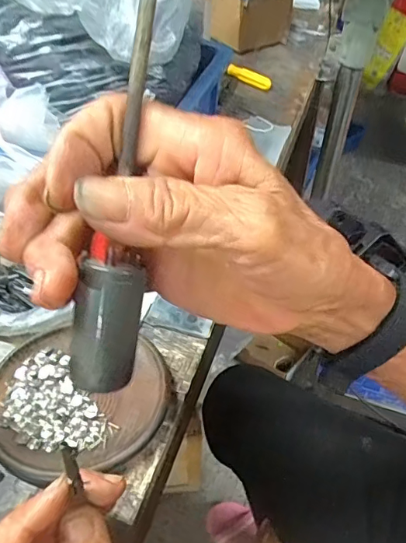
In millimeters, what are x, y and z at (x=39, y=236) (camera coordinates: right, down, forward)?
(-52, -11, 165)

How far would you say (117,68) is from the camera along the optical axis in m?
0.439

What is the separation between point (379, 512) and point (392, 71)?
6.976 ft

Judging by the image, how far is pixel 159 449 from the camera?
304 mm

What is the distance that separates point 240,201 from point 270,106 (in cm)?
52.0

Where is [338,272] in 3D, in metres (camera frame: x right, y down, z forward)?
(0.050, 0.001, 0.174)

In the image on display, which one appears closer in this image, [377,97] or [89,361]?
[89,361]

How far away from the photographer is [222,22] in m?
0.710

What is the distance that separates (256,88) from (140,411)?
504 millimetres

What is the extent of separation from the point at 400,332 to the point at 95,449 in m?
0.195

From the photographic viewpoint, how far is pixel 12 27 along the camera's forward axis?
428 millimetres

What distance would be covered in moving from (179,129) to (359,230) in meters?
0.118

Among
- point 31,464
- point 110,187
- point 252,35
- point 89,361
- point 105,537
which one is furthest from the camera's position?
point 252,35

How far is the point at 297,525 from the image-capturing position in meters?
0.430

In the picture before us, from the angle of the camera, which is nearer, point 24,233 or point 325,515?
point 24,233

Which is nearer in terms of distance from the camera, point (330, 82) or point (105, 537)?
point (105, 537)

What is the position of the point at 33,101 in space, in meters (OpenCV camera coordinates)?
(-0.134, -0.134, 0.416)

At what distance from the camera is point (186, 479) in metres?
0.872

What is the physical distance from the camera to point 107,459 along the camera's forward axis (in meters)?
0.286

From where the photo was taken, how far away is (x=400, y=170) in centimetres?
167.9

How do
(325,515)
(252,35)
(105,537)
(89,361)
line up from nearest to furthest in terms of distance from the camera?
1. (89,361)
2. (105,537)
3. (325,515)
4. (252,35)

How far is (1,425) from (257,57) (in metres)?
0.647

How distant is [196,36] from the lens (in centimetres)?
48.9
